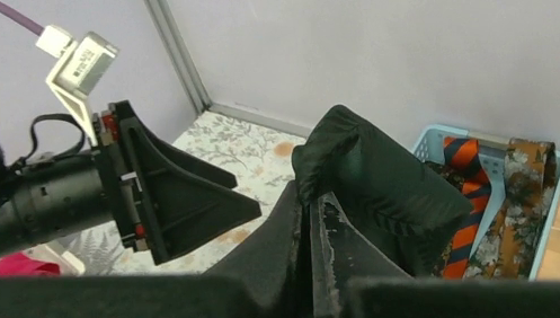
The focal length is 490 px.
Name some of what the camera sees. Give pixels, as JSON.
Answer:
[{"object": "tie", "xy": [393, 183]}]

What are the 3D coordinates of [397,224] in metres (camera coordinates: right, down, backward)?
(0.035, 0.020, -0.146)

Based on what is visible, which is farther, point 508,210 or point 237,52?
point 237,52

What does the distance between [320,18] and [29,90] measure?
483 mm

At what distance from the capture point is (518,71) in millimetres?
615

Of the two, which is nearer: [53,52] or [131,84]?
[53,52]

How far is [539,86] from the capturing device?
0.61m

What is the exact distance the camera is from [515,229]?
66.3 centimetres

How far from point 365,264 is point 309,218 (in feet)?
0.10

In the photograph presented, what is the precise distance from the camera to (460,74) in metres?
0.67

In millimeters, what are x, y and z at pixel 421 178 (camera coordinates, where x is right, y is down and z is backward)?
(44, 6, -147)

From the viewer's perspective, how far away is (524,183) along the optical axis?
63.2 cm

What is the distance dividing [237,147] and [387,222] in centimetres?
82.3

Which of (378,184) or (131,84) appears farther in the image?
(131,84)

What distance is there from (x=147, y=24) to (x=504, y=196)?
713 mm

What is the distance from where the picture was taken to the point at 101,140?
13.03 inches

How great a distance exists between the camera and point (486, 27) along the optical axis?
0.60 m

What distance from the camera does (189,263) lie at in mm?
786
